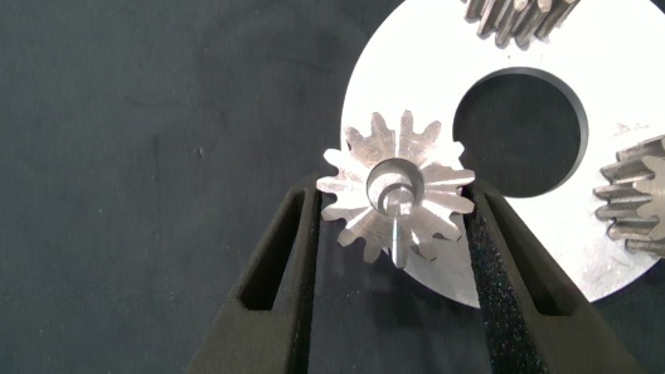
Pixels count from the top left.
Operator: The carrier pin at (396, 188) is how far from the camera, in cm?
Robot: Estimated at 10.7 cm.
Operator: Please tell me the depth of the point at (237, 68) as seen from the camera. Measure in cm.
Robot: Looks like 18.2 cm.
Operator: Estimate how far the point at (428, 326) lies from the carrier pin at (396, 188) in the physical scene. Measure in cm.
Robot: ~8.3 cm
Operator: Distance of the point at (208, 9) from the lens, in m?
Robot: Looks like 0.186 m.
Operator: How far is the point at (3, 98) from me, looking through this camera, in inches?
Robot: 7.8 in from the camera.
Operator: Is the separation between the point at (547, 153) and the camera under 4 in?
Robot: No.
